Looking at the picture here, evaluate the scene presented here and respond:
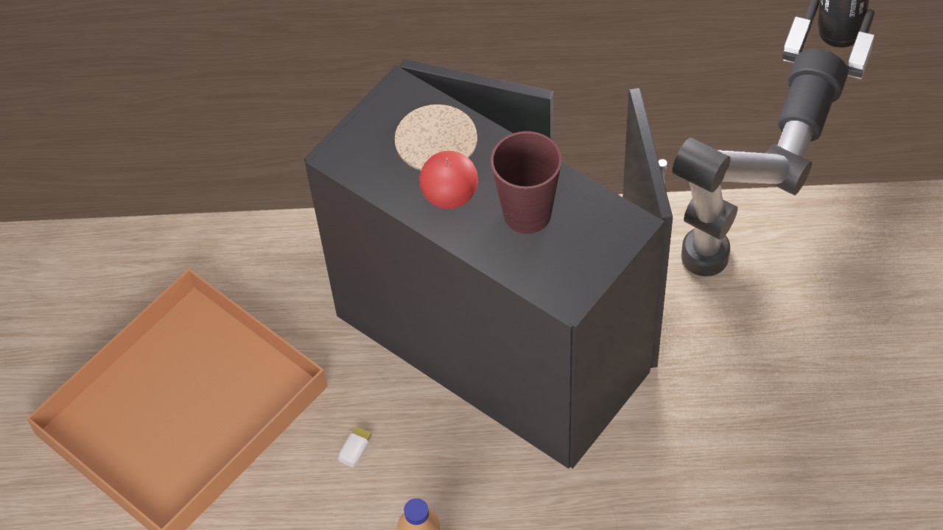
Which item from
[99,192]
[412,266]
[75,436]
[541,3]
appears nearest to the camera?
[412,266]

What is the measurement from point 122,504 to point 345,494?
295 mm

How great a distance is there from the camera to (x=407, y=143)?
6.969ft

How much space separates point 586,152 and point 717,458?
153.3 centimetres

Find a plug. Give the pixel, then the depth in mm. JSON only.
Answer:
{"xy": [354, 447], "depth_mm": 2301}

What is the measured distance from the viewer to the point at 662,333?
239.7cm

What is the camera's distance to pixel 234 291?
2.463 m

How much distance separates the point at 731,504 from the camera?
225.2 centimetres

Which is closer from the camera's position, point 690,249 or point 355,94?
point 690,249

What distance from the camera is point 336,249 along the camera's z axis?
225.7cm

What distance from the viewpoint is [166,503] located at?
2.284 meters

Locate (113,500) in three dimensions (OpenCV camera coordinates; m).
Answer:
(-0.478, 0.314, 2.288)

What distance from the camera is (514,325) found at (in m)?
2.072

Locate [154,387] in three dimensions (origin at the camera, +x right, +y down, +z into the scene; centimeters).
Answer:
(-44.0, 17.0, 238.0)

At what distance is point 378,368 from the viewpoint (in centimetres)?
238.5

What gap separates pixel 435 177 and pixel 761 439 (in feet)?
2.014

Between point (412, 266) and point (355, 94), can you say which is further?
point (355, 94)

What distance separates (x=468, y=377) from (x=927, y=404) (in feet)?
2.042

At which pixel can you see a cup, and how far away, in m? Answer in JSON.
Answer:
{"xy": [526, 169], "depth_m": 2.040}
